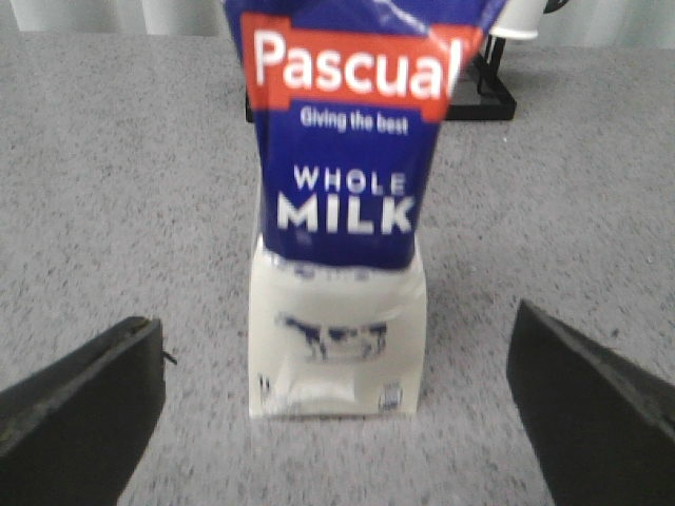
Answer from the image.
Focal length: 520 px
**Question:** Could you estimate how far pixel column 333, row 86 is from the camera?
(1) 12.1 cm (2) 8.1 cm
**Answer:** (1)

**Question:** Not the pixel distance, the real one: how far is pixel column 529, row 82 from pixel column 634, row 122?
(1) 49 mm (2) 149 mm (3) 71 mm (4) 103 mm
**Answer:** (4)

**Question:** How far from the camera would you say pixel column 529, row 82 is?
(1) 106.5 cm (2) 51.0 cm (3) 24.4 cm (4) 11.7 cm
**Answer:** (2)

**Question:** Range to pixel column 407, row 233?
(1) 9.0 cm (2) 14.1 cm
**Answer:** (2)

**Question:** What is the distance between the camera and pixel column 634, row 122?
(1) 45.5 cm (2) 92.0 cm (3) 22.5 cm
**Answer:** (1)

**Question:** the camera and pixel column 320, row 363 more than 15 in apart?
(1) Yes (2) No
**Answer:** (2)

